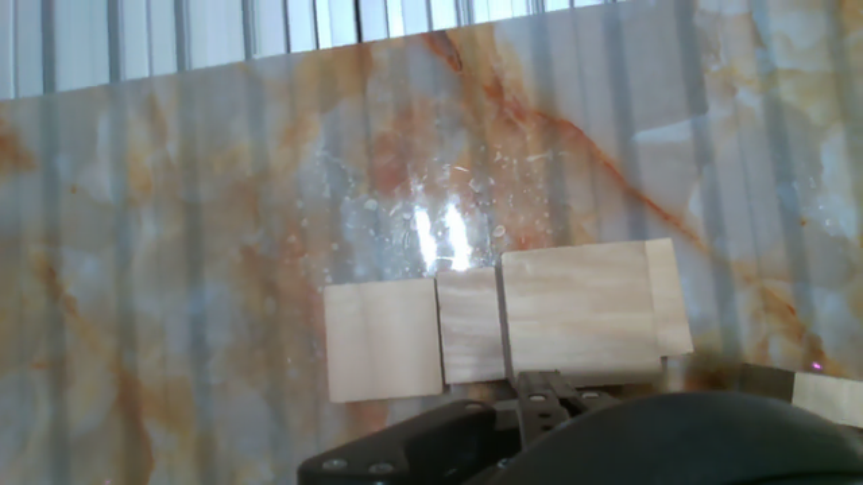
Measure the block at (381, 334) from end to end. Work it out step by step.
Actual size ≈ 5.8 cm
Edge pixels: (377, 283), (386, 397)
Apparent size = √((386 − 377)² + (397 − 283)²) = 114 px
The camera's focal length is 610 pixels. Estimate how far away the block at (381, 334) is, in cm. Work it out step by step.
Distance from the camera = focal length × actual size ÷ apparent size = 610 × 5.8 ÷ 114 = 31.0 cm
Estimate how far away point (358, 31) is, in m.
0.392
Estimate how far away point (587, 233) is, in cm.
37.1
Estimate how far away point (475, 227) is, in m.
0.375
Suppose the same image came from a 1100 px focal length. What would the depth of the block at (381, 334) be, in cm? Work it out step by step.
Distance from the camera = focal length × actual size ÷ apparent size = 1100 × 5.8 ÷ 114 = 56.0 cm
